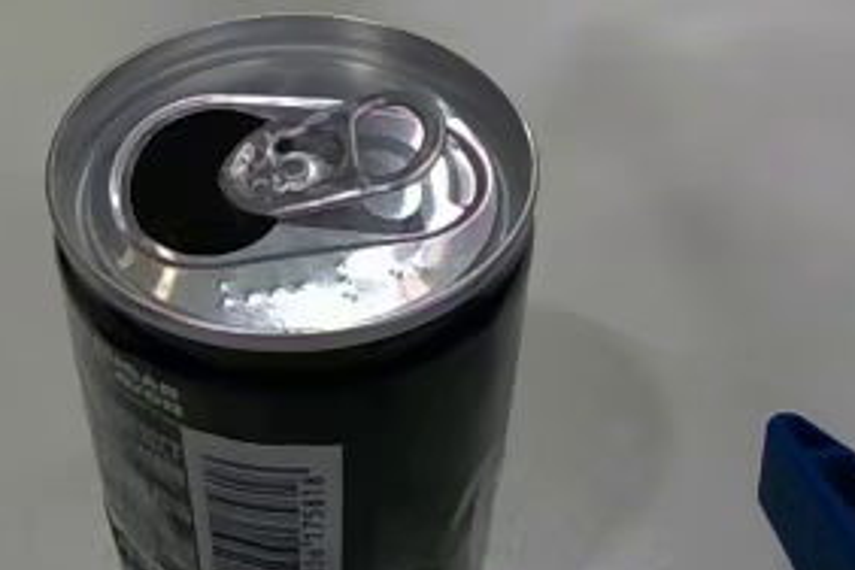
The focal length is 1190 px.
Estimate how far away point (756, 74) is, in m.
0.312
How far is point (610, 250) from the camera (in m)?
0.262
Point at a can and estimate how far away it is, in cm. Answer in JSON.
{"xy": [295, 316], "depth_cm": 11.4}
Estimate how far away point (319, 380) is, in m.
0.113
